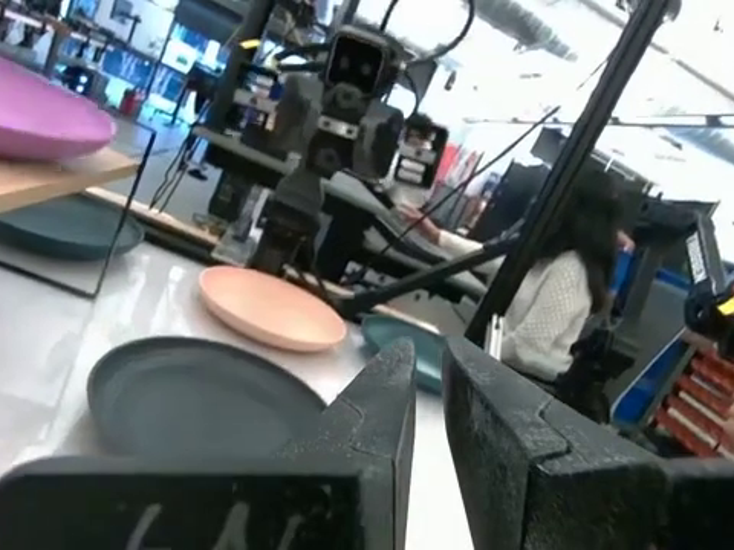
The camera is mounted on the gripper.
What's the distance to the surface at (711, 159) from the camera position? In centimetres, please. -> Depth: 402.9 centimetres.
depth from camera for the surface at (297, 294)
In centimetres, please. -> 71.7 centimetres.
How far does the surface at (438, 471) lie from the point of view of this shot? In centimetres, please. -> Somewhere near 48.3 centimetres.
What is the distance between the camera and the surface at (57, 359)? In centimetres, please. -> Maybe 39.2 centimetres.
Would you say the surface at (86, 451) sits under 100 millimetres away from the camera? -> No
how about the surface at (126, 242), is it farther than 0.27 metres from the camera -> Yes
